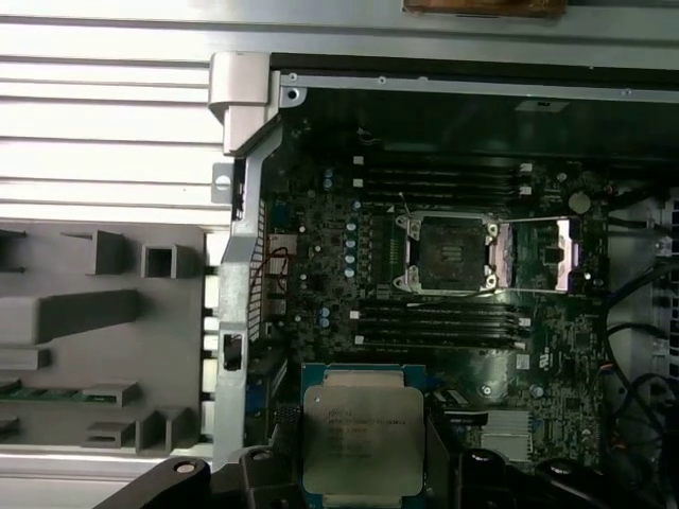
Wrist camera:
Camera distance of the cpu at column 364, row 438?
148 millimeters.
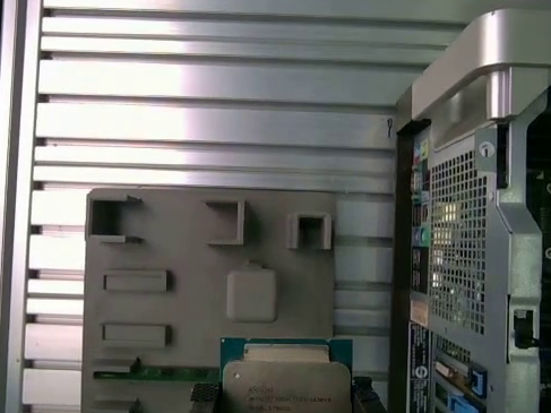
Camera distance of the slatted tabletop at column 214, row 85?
411 millimeters.
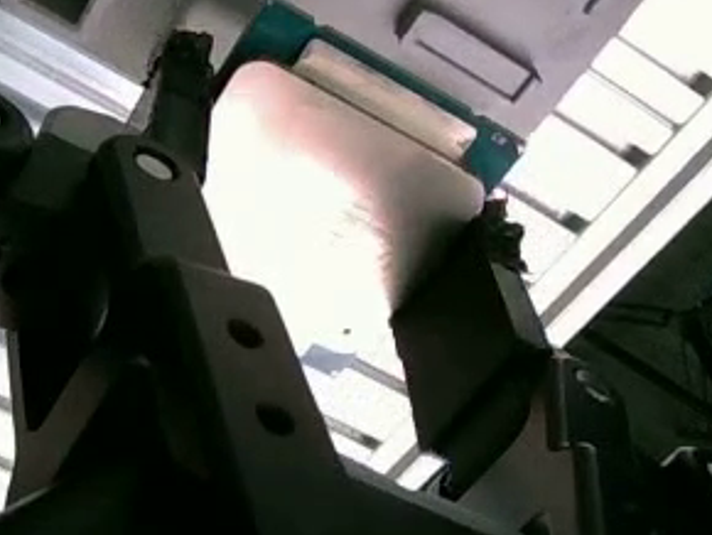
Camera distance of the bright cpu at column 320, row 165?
140 millimeters.
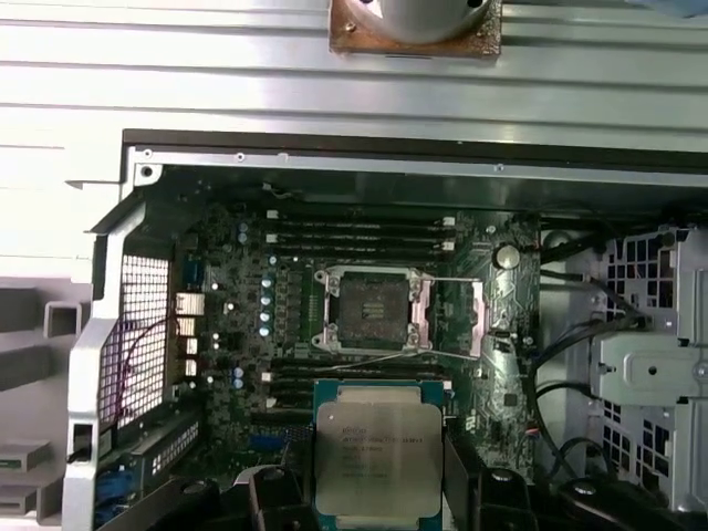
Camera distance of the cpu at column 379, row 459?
148 millimeters.
